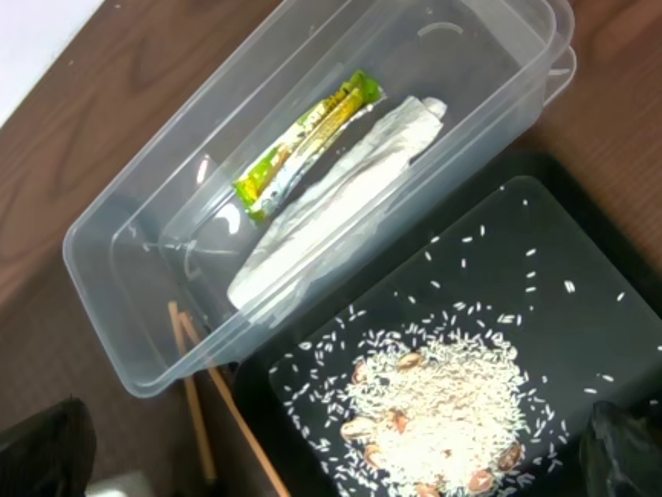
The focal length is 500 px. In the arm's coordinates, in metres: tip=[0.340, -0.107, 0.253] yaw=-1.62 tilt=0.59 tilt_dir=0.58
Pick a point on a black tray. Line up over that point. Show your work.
Black tray: at (586, 334)
Spot straight below the gripper: (471, 328)
Error right in the picture ≈ 0.070 m
Error up in the picture ≈ -0.001 m
Picture right, in the arm's axes = (cos(yaw), sin(yaw)) = (cos(-1.62), sin(-1.62)) = (-0.049, -0.999)
Picture up, in the arm's axes = (-sin(yaw), cos(yaw)) = (0.999, -0.049)
Move = error right × picture right + error up × picture up = 0.070 × (-0.049, -0.999) + (-0.001) × (0.999, -0.049) = (-0.004, -0.070) m
Target = tip + move = (0.340, -0.107) + (-0.004, -0.070) = (0.336, -0.177) m
Length of the move = √((-0.004)² + (-0.070)²) = 0.070 m
Already lined up (within 0.02 m)? 0.070 ≥ 0.02, so no
